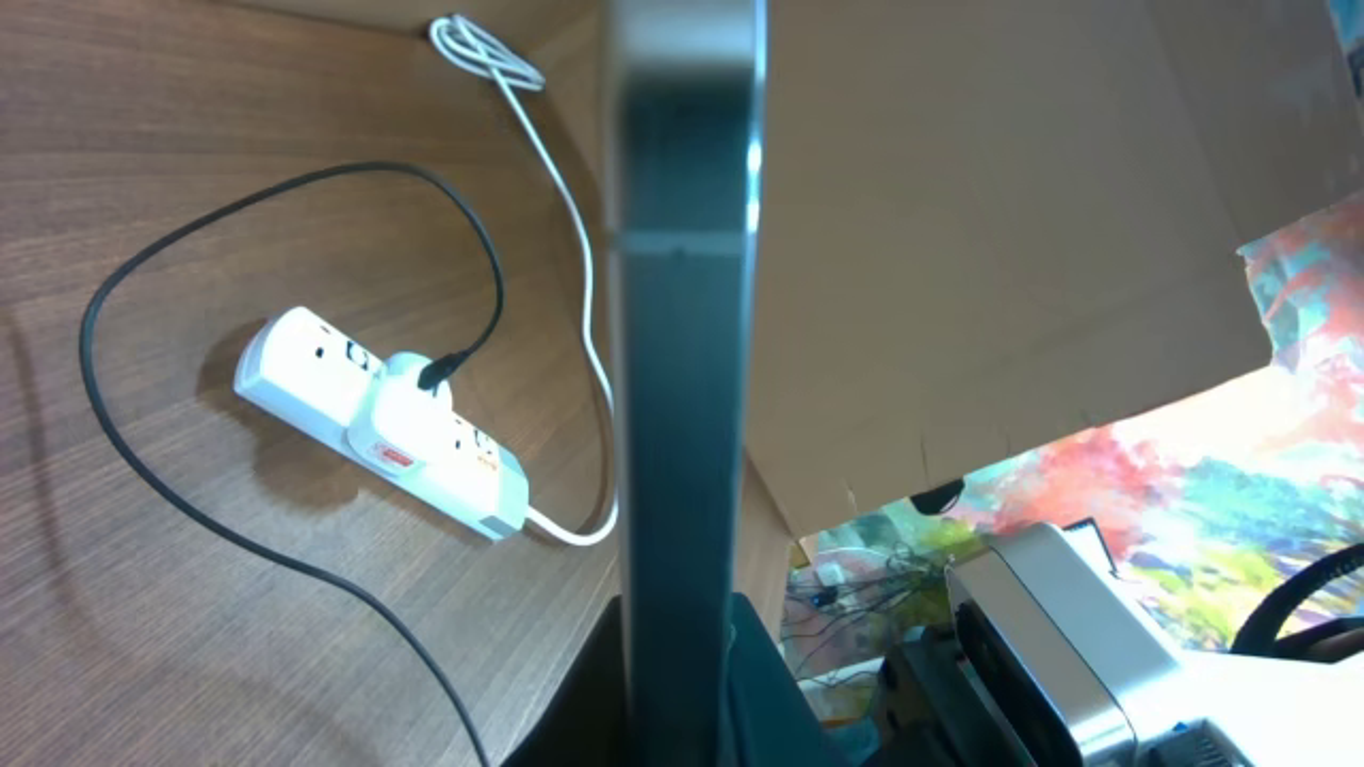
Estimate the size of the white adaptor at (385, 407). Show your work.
Physical span ≈ 20.3 cm
Endpoints: (259, 334), (526, 489)
Span in pixels = √((526 - 259)² + (489 - 334)²) = 309 px
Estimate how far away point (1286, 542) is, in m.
2.307
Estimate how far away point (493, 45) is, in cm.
76.4
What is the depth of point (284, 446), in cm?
37.7
